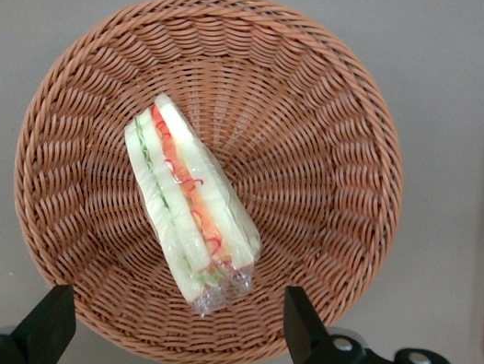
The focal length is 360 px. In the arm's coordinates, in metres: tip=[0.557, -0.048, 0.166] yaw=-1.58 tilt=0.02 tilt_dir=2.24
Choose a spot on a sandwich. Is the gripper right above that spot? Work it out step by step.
Sandwich: at (189, 205)
Spot straight below the gripper: (188, 254)
Offset right in the image ≈ 0.000 m
Offset up in the image ≈ 0.024 m
Image right, in the arm's axes = (cos(yaw), sin(yaw)) = (cos(-1.58), sin(-1.58)) = (-0.009, -1.000)
Image up, in the arm's axes = (-sin(yaw), cos(yaw)) = (1.000, -0.009)
Move = offset right × image right + offset up × image up = 0.000 × (-0.009, -1.000) + 0.024 × (1.000, -0.009) = (0.024, 0.000) m
Target = tip + move = (0.557, -0.048) + (0.024, 0.000) = (0.581, -0.048) m
Distance to move = √(0.024² + 0.000²) = 0.024 m
Lined up (within 0.02 m)? 0.024 ≥ 0.02, so no
